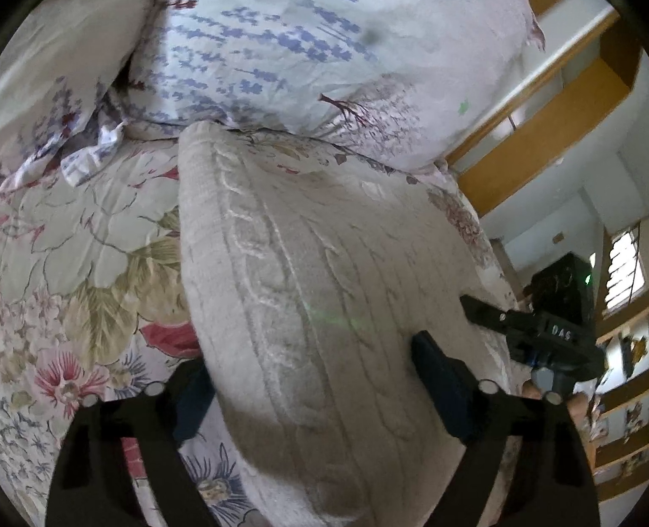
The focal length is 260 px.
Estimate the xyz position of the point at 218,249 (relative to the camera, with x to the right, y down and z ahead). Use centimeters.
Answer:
(-3.8, -0.5, 8.7)

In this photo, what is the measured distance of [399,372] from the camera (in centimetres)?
9.5

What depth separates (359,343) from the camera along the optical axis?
3.56 inches

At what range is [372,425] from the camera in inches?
2.91

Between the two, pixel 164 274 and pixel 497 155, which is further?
pixel 497 155

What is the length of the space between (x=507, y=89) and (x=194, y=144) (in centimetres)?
69.9

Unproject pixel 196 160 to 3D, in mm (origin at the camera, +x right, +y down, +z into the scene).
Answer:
(-66, -54, 116)

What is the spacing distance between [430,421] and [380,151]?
0.270 meters

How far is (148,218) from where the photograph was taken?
0.124 m

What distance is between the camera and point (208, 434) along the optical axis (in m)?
0.092

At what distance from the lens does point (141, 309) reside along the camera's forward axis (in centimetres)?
10.2

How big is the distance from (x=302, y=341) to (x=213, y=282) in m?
0.036

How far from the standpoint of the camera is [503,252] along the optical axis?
3.252m

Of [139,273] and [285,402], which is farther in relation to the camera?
[139,273]

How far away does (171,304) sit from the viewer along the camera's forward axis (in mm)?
113

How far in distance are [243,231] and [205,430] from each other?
92 millimetres

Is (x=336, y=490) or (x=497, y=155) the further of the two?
(x=497, y=155)
